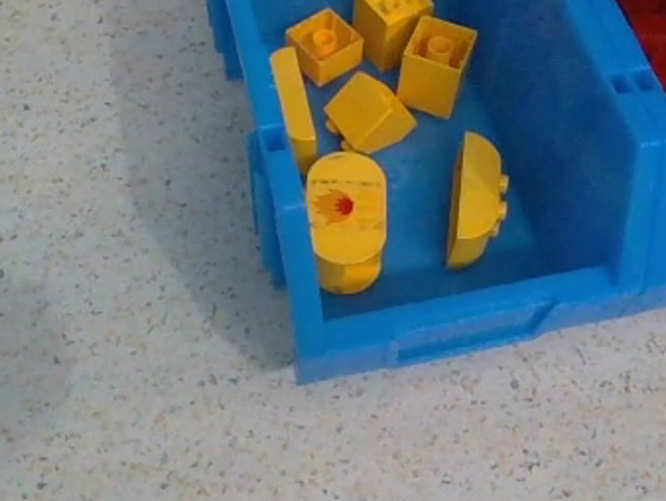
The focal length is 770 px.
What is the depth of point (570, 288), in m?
0.328
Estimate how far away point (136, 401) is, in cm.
35.2
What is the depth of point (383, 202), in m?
0.369
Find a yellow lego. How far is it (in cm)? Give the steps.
Position in the image: (438, 56)
Endpoints: (419, 109), (448, 23)
Size in the image = √((448 − 419)² + (109 − 23)²) = 91 px
Real size ≈ 4.8 cm
Depth = focal length × real size ÷ size in the image = 770 × 4.8 ÷ 91 = 40.6 cm
